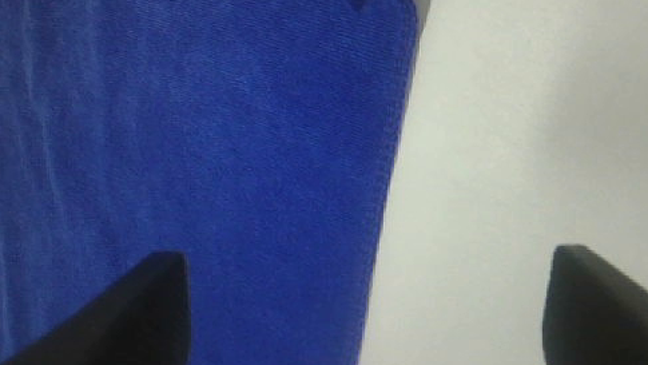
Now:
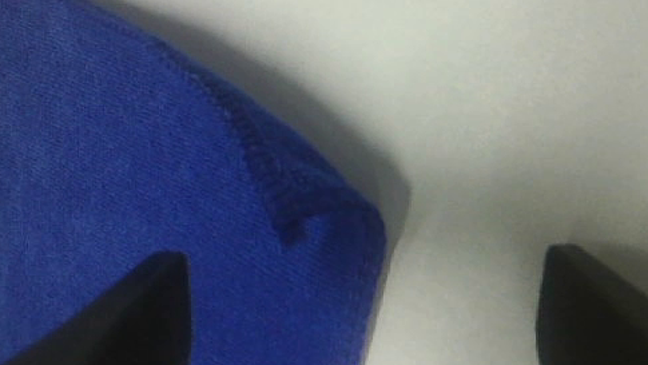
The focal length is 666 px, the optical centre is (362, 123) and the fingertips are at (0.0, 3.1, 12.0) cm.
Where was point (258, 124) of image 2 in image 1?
out of view
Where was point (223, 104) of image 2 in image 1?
out of view
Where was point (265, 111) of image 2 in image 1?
out of view
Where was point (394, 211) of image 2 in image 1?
out of view
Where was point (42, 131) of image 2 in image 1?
out of view
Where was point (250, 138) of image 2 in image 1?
out of view
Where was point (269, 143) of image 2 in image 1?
out of view
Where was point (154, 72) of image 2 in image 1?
out of view
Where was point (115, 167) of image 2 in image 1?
[221, 9]
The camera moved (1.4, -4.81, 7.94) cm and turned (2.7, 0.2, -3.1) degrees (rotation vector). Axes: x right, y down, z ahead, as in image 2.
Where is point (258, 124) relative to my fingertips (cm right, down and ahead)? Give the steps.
Same point in image 1: out of view, so can't triangulate
Depth ~ 14.4 cm
Right of the camera = (x - centre x) * depth / focal length = (258 - 362) * 14.4 / 666 = -2.2 cm
Down from the camera = (y - centre y) * depth / focal length = (124 - 123) * 14.4 / 666 = 0.0 cm
Offset = (right, down, depth) - fingertips = (-2.2, 0.0, 14.4) - (0.0, 3.1, 12.0) = (-2.2, -3.1, 2.4) cm
Would the fingertips close on that exact spot? no
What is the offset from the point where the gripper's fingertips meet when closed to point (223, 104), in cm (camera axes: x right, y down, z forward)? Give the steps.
Same point in image 1: out of view, so can't triangulate
Depth ~ 14.8 cm
Right of the camera = (x - centre x) * depth / focal length = (223 - 362) * 14.8 / 666 = -3.1 cm
Down from the camera = (y - centre y) * depth / focal length = (104 - 123) * 14.8 / 666 = -0.4 cm
Offset = (right, down, depth) - fingertips = (-3.1, -0.4, 14.8) - (0.0, 3.1, 12.0) = (-3.1, -3.5, 2.8) cm
Would the fingertips close on that exact spot? no
